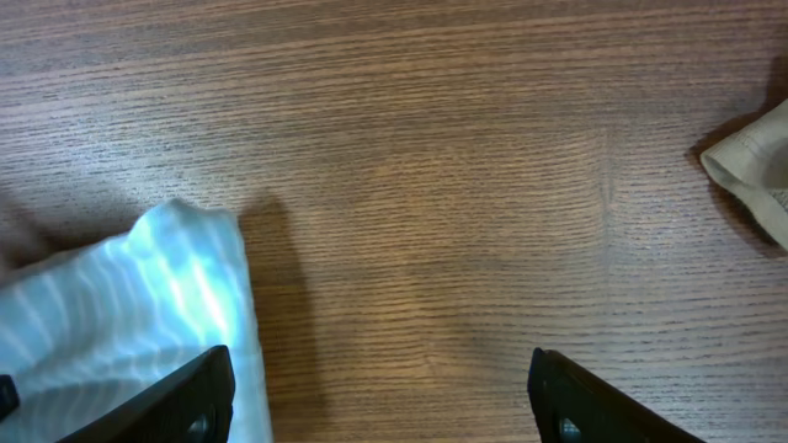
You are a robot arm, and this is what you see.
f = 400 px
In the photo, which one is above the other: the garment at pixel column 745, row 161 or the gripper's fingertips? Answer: the garment at pixel column 745, row 161
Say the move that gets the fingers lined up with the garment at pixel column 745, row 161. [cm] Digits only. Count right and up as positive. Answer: [+13, +3]
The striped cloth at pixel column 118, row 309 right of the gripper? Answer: no
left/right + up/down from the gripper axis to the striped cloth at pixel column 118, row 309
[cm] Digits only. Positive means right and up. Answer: [-11, -3]
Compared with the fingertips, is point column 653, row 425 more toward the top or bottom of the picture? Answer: bottom
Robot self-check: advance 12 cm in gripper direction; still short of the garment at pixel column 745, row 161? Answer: no
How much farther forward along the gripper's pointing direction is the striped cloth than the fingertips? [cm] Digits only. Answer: 6
